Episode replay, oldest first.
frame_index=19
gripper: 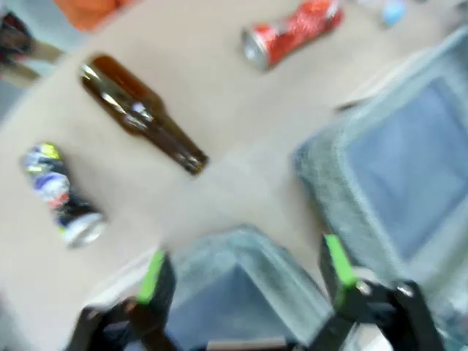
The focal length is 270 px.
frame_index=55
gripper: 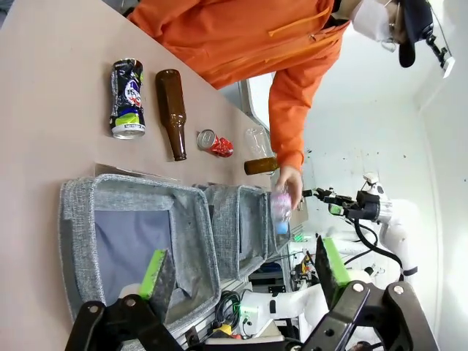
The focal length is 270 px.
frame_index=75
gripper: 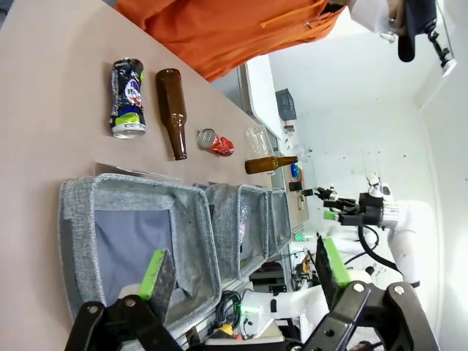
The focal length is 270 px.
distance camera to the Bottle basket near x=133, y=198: 41.1 cm
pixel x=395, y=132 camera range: 323.8 cm
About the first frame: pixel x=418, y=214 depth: 27.3 cm
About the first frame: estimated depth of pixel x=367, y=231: 18.4 cm
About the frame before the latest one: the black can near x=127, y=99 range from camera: 39.2 cm
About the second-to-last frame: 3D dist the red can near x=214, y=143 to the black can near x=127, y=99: 30.3 cm
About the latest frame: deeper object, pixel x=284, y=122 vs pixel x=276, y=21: Pixel x=284, y=122
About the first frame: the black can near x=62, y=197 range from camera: 25.2 cm
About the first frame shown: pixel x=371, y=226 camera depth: 17.8 cm
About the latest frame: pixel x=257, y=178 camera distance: 110.5 cm
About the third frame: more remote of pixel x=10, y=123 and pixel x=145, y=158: Pixel x=145, y=158
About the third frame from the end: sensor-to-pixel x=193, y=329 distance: 26.9 cm
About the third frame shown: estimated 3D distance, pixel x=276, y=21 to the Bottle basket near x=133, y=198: 48.8 cm
